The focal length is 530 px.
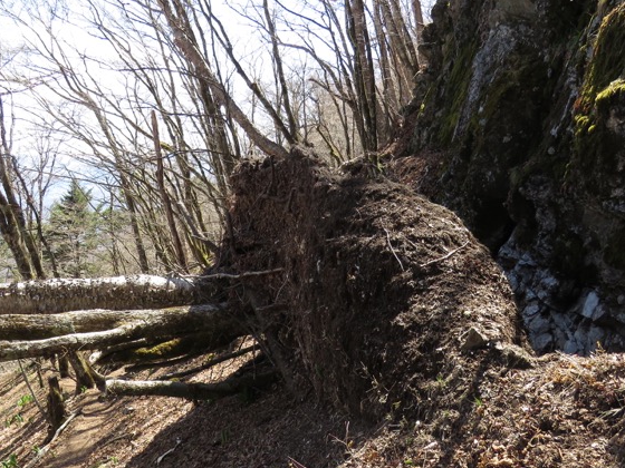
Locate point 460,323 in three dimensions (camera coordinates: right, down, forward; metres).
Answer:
(1.12, 0.68, 4.04)

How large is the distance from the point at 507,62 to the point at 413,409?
4527 mm

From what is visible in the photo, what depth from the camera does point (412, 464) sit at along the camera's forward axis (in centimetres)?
346

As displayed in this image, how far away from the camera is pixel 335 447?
4.19 meters

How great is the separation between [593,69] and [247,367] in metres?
5.03

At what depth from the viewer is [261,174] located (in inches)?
261

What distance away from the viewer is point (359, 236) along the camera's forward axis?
492 centimetres

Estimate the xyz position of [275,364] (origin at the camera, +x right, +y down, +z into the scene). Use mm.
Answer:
(-428, 1491, 6089)

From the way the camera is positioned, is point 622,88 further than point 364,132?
No

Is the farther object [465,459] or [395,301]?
[395,301]

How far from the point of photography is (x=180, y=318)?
19.7ft

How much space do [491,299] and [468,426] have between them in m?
1.14

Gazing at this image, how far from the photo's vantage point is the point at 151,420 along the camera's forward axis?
8513mm

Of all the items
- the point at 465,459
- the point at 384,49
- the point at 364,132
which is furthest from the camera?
the point at 384,49

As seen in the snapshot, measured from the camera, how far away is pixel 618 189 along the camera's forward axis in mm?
4378

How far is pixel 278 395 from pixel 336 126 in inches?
942

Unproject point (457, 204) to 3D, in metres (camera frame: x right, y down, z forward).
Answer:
(1.77, -0.36, 6.49)

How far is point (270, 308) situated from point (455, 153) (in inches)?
120

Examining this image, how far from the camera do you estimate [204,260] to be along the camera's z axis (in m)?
8.69

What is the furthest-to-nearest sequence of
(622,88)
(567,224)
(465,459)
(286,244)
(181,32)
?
(181,32)
(286,244)
(567,224)
(622,88)
(465,459)

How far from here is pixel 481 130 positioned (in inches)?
250

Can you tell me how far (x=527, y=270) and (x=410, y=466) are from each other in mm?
2716
